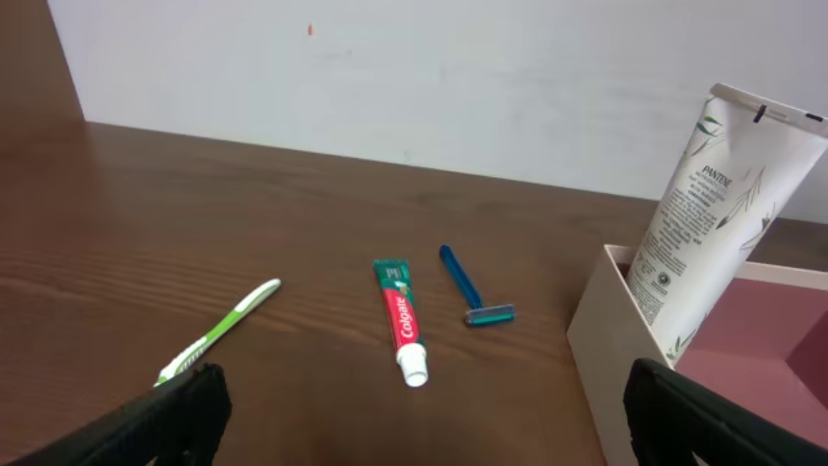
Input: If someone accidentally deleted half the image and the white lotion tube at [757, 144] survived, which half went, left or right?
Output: Left
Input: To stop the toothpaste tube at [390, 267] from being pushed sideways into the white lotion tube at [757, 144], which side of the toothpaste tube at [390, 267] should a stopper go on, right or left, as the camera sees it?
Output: Right
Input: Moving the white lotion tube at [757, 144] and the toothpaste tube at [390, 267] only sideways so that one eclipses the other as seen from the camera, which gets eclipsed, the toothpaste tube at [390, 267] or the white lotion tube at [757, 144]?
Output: The toothpaste tube
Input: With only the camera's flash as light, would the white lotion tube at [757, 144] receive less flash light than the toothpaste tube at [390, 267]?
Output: No
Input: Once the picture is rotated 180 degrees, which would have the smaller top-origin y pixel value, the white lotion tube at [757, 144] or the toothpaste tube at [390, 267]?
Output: The toothpaste tube
